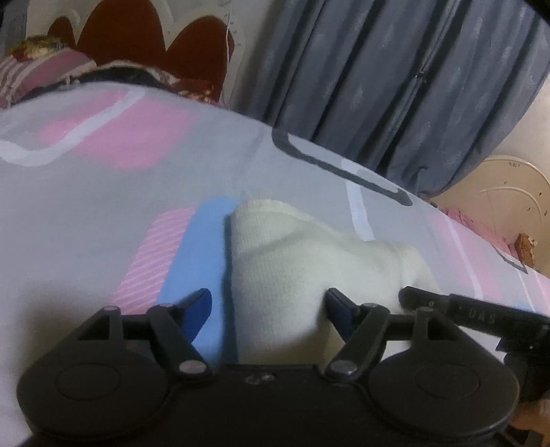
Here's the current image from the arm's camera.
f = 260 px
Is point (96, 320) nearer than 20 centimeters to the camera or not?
yes
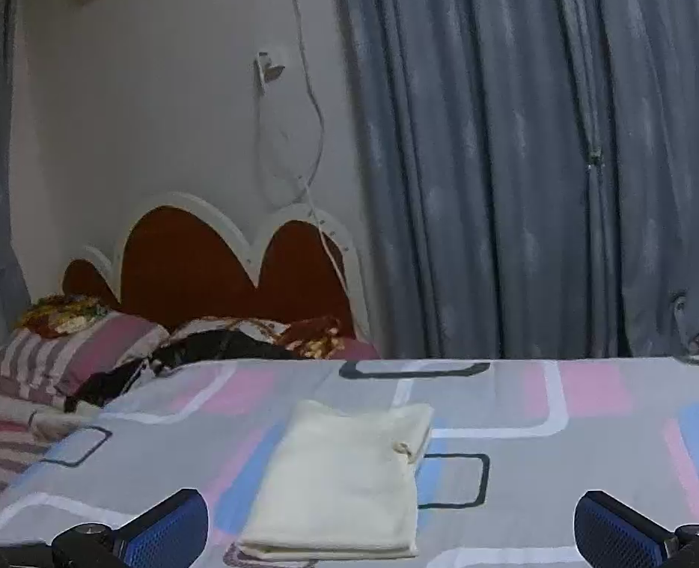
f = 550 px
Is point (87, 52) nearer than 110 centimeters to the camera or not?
no
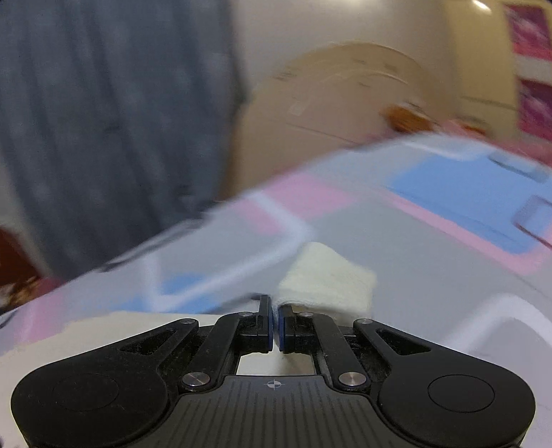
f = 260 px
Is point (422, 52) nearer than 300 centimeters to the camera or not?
yes
